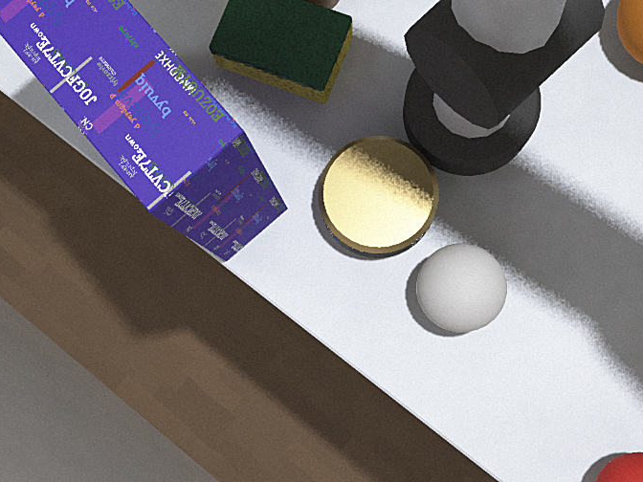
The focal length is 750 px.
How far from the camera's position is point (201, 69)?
1.914 ft

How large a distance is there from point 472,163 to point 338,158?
94 mm

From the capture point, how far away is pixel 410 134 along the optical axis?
1.780 ft

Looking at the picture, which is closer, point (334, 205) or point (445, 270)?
point (445, 270)

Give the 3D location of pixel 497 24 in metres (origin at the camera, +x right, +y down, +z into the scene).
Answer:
(0.084, -0.103, 0.359)

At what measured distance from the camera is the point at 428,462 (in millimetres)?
1195

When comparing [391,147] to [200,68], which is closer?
[391,147]

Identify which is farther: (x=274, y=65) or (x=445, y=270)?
(x=274, y=65)

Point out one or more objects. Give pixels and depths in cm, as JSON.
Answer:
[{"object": "can", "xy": [378, 196], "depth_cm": 52.4}, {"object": "box", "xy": [144, 116], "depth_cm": 36.7}, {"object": "ball", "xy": [461, 288], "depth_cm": 48.6}, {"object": "sponge", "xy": [283, 44], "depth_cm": 54.5}]

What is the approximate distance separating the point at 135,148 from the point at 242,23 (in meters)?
0.220

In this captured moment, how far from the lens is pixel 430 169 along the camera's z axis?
526 mm

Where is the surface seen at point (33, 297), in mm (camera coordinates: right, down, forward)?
(-495, 98, 1274)

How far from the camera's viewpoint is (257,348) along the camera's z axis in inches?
48.72

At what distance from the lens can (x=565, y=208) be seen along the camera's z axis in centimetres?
55.0

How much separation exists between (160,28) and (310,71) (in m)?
0.138

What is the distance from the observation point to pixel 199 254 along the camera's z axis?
1267mm

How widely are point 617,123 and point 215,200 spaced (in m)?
0.317

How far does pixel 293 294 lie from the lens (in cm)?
55.3
